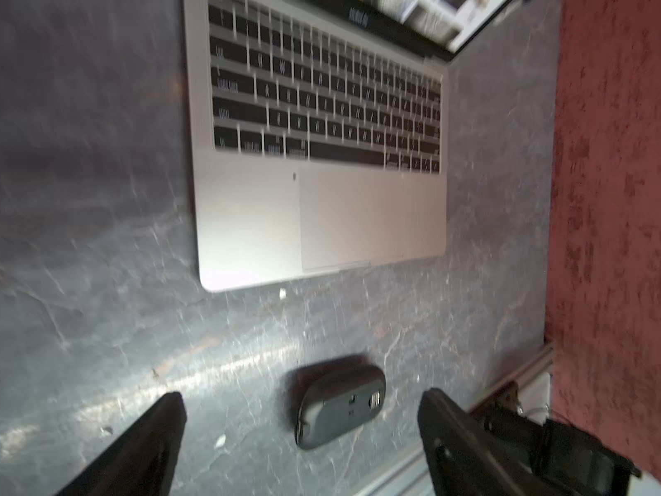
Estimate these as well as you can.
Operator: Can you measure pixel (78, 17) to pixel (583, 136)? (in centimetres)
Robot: 82.0 centimetres
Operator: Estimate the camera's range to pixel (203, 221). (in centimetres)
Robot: 18.4 centimetres
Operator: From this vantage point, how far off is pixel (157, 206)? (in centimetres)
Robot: 17.3 centimetres
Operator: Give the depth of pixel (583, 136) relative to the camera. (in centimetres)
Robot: 62.6 centimetres
